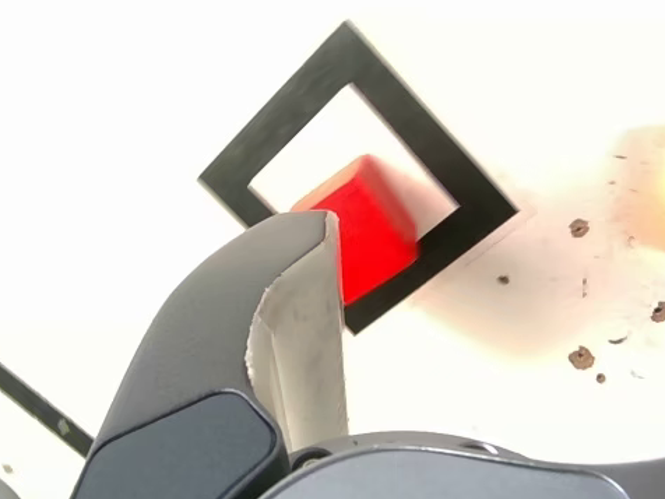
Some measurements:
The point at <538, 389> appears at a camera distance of 26.4 centimetres.
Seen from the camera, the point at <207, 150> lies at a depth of 24.5 centimetres.
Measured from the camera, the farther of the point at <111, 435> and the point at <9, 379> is the point at <9, 379>.
